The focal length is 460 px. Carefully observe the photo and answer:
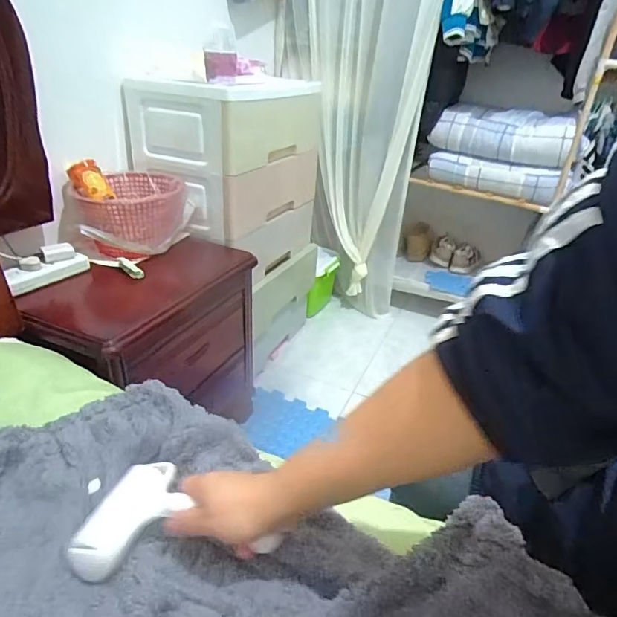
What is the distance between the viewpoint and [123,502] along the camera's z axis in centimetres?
43.5

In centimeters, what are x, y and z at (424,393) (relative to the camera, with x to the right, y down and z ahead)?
(8.2, 6.0, 32.8)

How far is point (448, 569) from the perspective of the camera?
15.32 inches

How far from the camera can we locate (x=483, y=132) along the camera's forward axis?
56.31 inches

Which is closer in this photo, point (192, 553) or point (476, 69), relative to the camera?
point (192, 553)

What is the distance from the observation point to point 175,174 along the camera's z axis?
1.038m

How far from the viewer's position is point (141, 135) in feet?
3.420

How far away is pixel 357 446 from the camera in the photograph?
1.103 ft

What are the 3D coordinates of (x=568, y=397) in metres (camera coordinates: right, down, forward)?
(0.131, 0.045, 0.235)

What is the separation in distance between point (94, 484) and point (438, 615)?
13.10 inches

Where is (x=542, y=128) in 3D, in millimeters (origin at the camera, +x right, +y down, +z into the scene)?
(696, -536, 1381)

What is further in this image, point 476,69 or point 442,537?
point 476,69

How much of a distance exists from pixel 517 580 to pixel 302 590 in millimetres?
175

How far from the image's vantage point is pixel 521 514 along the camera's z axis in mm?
457

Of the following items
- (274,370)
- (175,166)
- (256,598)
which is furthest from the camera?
(274,370)

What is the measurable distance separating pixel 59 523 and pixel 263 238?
36.45 inches

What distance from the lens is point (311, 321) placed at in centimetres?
163.0

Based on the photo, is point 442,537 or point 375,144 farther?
point 375,144

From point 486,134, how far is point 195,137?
0.916m

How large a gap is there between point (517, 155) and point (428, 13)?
1.570 feet

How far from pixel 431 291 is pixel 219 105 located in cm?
100.6

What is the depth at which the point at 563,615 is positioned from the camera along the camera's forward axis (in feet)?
1.250

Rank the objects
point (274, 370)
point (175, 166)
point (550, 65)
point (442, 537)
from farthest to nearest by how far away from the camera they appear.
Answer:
point (550, 65), point (274, 370), point (175, 166), point (442, 537)
